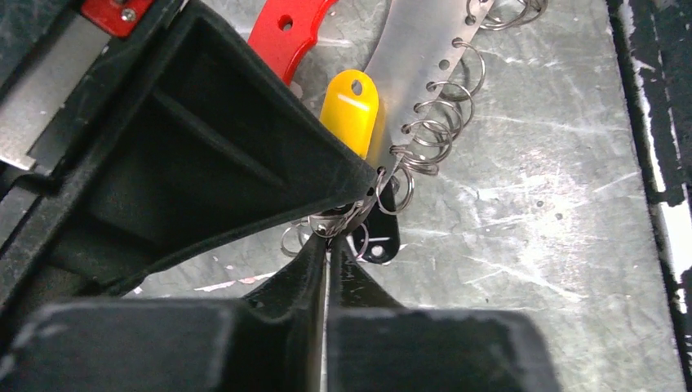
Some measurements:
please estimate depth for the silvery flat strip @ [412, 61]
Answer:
about 15.5 cm
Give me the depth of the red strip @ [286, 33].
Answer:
about 15.7 cm
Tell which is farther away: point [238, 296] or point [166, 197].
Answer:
point [238, 296]
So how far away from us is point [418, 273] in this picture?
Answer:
about 16.7 cm
